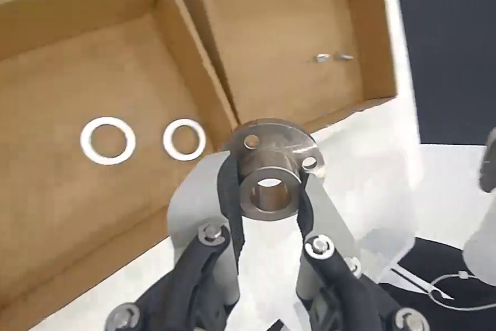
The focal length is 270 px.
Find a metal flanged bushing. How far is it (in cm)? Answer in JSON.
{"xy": [271, 150], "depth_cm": 12.2}
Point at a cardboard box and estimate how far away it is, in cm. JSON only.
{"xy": [50, 25], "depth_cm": 22.1}
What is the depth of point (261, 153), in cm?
12.0
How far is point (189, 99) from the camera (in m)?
0.324
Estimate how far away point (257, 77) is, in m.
0.375
